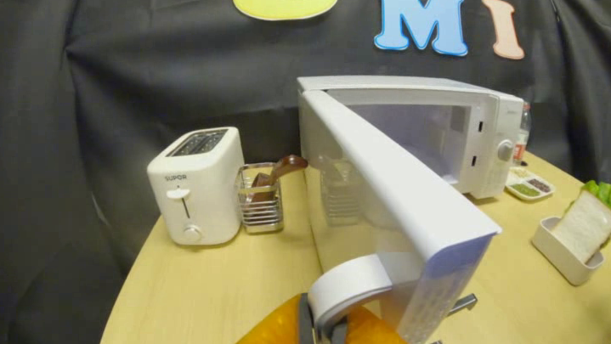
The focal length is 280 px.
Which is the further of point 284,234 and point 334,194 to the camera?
point 284,234

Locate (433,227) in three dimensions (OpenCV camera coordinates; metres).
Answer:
(0.047, 0.023, 0.090)

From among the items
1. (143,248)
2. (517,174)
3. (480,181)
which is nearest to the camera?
(143,248)

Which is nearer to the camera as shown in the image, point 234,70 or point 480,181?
point 480,181

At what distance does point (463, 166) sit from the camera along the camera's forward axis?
0.510 metres

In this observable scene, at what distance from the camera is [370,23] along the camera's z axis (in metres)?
0.682

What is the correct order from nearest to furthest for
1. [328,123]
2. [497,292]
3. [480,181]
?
1. [328,123]
2. [497,292]
3. [480,181]

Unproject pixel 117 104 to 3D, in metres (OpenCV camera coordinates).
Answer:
(-0.527, -0.221, 0.606)

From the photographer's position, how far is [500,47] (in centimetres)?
73.3

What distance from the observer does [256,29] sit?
622mm

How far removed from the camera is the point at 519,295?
0.272 metres

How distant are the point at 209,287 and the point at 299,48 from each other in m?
0.671

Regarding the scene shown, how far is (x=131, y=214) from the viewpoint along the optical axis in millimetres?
744

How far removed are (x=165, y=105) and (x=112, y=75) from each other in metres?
0.203

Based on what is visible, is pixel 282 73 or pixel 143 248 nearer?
pixel 143 248

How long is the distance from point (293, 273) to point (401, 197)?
1.074 feet

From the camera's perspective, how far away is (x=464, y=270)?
92mm

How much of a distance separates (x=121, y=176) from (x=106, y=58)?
1.322ft

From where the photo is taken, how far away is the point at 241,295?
34.3cm

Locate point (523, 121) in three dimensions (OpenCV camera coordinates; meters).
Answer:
(0.649, -0.185, 0.609)

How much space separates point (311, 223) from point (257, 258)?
0.122m

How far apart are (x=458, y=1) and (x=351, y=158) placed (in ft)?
3.277

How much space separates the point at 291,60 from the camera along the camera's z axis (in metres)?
0.681
